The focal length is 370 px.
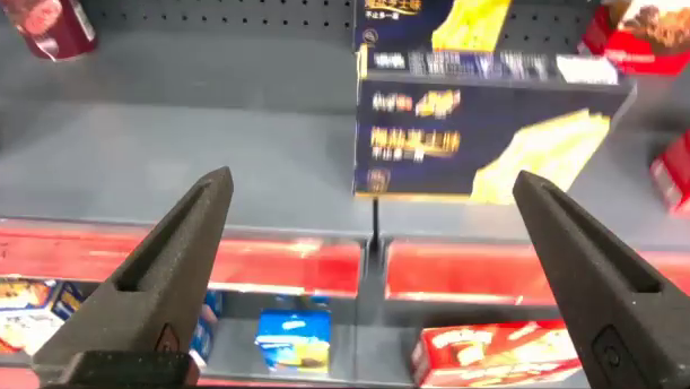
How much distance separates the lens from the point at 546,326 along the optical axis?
524mm

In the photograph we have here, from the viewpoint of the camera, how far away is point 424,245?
0.266 meters

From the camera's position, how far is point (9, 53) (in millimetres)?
414

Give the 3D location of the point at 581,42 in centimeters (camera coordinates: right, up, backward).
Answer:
(28.9, 18.6, -44.2)

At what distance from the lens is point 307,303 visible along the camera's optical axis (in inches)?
24.25

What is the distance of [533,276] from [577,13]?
0.342 metres

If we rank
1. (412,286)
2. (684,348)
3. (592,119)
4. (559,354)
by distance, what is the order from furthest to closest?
(559,354) > (412,286) > (592,119) > (684,348)

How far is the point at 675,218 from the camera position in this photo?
0.897 ft

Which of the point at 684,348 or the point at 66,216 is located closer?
the point at 684,348

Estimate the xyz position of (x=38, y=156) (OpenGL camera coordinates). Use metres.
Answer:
(-0.258, 0.032, -0.312)

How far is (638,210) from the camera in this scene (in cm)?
27.8

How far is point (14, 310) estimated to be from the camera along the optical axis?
0.490 metres

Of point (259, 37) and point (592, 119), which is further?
point (259, 37)

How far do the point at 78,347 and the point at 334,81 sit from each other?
13.93 inches

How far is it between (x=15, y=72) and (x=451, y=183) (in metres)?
0.458

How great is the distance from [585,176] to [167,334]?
328 millimetres

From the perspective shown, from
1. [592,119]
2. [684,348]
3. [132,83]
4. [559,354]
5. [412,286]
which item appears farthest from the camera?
[559,354]

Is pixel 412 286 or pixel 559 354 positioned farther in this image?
pixel 559 354

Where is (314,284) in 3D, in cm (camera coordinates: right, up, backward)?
(-2.2, -6.6, -27.3)

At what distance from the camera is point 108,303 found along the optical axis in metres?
0.073

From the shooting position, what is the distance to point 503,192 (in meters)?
0.273

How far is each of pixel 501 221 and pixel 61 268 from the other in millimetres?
329

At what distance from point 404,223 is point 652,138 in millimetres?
256
